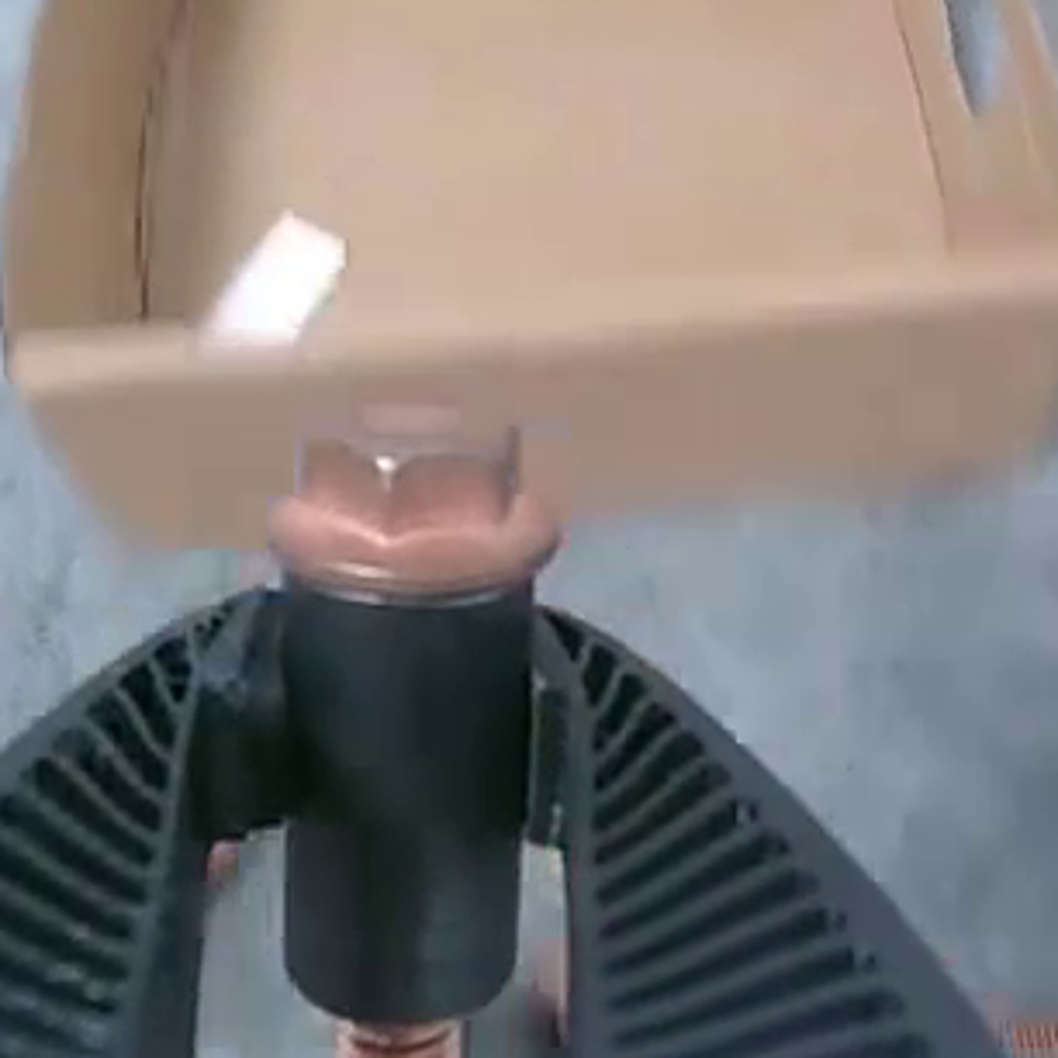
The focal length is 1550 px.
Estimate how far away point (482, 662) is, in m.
0.117
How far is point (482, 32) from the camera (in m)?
0.393
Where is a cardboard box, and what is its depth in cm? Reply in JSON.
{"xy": [530, 385], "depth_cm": 26.5}
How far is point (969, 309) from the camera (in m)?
0.257
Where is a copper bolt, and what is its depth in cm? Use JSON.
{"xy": [402, 516], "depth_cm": 11.5}
